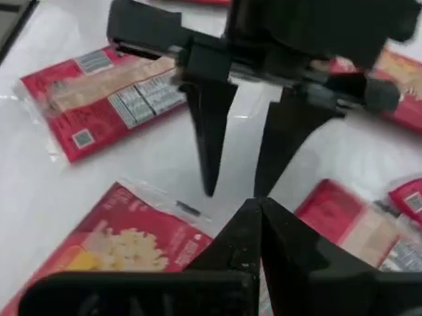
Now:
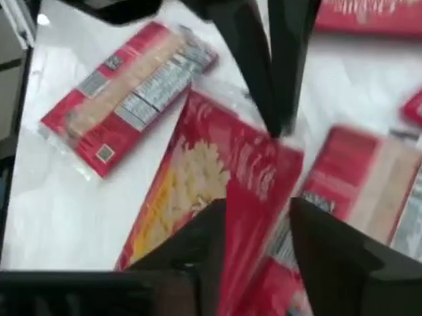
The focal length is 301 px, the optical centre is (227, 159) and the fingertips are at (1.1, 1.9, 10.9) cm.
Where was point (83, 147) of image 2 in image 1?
[60, 124]
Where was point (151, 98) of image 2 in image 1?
[151, 99]
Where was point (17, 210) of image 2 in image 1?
out of view
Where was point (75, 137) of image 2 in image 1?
[55, 110]
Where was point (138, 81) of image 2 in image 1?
[144, 76]
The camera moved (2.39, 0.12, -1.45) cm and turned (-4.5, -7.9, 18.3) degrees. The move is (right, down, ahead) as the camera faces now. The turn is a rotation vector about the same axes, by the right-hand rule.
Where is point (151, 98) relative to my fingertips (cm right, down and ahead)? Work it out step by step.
Same point in image 1: (151, 99)
Lens distortion: small
Corrected for the turn = (151, 99) rotated by (4.5, 7.9, -18.3) degrees = (174, 97)
Shift in x = 174 - 151 = 23 px
Pixels from centre = 174 - 227 = -53 px
Depth = (focal length * move right - pixels from centre * move ahead) / shift = (301 * 2.39 - (-53) * (-1.45)) / 23 = (719.39 - 76.85) / 23 = 642.54 / 23 = 27.9 cm
Right of the camera = (x - centre x) * depth / focal length = (151 - 227) * 27.9 / 301 = -7.0 cm
Down from the camera = (y - centre y) * depth / focal length = (98 - 159) * 27.9 / 301 = -5.7 cm
From the fingertips = (right, down, depth) - fingertips = (-7.0, -5.7, 27.9) - (1.1, 1.9, 10.9) = (-8.1, -7.6, 17.0) cm
Would closing now pinch that exact spot? no
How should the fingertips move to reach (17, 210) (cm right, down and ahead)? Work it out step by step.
Same point in image 1: out of view, so can't triangulate
Estimated depth ~ 26.7 cm
Right of the camera ~ -18.9 cm
Down from the camera ~ 4.6 cm
From the fingertips = (right, down, depth) - fingertips = (-18.9, 4.6, 26.7) - (1.1, 1.9, 10.9) = (-20.0, 2.7, 15.8) cm
Would closing now pinch that exact spot? no
